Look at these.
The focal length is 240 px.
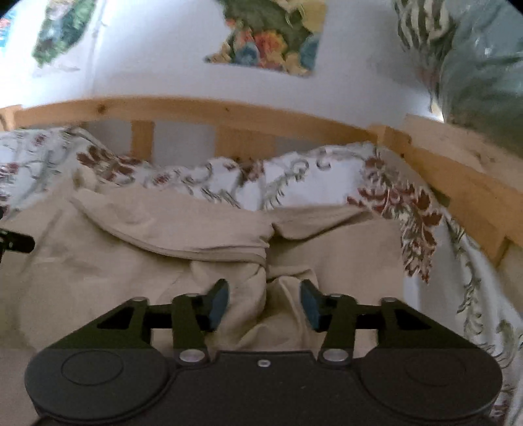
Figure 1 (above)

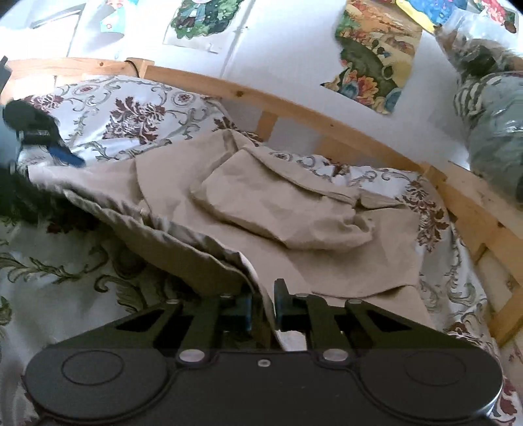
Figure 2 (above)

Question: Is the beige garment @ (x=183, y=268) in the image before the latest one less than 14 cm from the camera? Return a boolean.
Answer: False

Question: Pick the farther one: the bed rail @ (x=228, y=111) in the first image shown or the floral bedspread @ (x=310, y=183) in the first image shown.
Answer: bed rail

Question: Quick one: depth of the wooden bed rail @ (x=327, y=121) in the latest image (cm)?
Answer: 65

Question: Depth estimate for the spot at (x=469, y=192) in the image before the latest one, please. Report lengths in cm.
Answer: 26

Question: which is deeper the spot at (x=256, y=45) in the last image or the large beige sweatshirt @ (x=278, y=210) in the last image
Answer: spot at (x=256, y=45) in the last image

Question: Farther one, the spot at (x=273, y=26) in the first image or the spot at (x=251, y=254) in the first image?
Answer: spot at (x=273, y=26) in the first image

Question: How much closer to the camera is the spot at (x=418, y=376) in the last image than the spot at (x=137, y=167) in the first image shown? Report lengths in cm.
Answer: 39

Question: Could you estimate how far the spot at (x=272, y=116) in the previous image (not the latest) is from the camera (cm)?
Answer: 45

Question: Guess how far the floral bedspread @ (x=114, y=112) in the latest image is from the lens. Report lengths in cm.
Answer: 46

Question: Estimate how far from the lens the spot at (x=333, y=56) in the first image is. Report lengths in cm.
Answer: 45

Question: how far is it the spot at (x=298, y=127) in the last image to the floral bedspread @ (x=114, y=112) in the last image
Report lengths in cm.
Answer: 51

